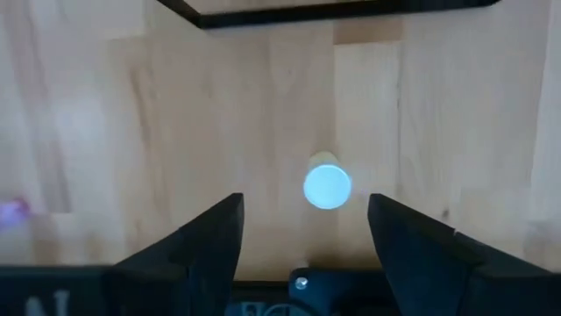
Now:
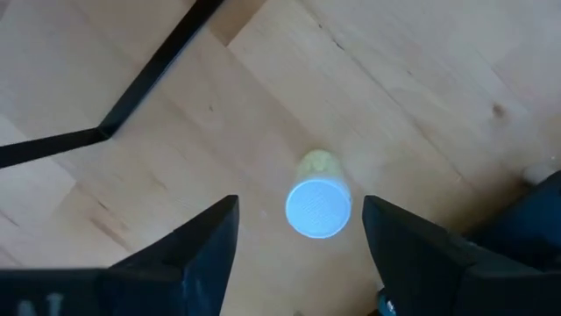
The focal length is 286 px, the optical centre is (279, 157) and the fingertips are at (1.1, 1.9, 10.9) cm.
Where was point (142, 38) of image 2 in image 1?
out of view
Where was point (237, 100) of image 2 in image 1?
[310, 83]
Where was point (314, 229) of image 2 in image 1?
[316, 197]
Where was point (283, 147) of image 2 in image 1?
[312, 137]
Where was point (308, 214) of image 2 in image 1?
[319, 187]
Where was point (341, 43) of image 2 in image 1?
[400, 105]
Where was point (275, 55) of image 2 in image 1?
[358, 78]
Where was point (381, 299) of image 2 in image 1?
[294, 275]
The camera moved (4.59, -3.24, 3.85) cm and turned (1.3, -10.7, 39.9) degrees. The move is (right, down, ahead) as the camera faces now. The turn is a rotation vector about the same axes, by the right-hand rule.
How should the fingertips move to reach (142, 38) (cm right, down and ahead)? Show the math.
Match in image 1: out of view, so can't triangulate
Depth by eye ≈ 16.8 cm
Right of the camera ≈ -8.2 cm
Down from the camera ≈ -7.1 cm
Offset = (right, down, depth) - fingertips = (-8.2, -7.1, 16.8) - (1.1, 1.9, 10.9) = (-9.3, -9.0, 5.9) cm
Would closing now pinch that exact spot? no
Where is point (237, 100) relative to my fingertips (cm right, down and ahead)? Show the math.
Match in image 1: (310, 83)
Lens distortion: small
Corrected for the turn = (310, 83) rotated by (-1.3, 10.7, -39.9) degrees = (307, 67)
Parallax in x = 307 - 237 = 70 px
Pixels from centre = 307 - 279 = 28 px
Depth = (focal length · move right - pixels from centre · move ahead) / parallax = (286 · 4.59 - 28 · 3.85) / 70 = (1312.74 - 107.8) / 70 = 1204.94 / 70 = 17.2 cm
Right of the camera = (x - centre x) · depth / focal length = (237 - 279) · 17.2 / 286 = -2.5 cm
Down from the camera = (y - centre y) · depth / focal length = (100 - 157) · 17.2 / 286 = -3.4 cm
Offset = (right, down, depth) - fingertips = (-2.5, -3.4, 17.2) - (1.1, 1.9, 10.9) = (-3.6, -5.3, 6.3) cm
Would closing now pinch that exact spot? no
